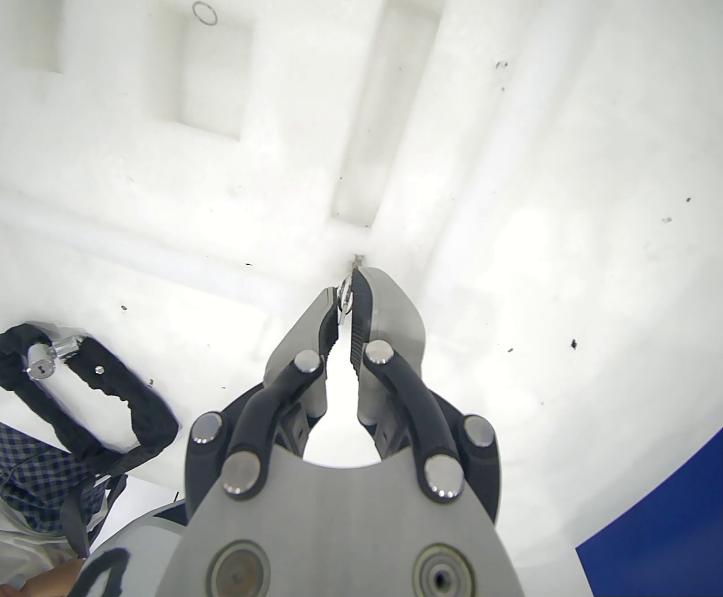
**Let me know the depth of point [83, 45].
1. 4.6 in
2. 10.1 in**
1

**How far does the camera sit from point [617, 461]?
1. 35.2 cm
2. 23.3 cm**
2

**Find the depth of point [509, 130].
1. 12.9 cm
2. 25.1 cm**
1

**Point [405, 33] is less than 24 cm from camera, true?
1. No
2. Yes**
2

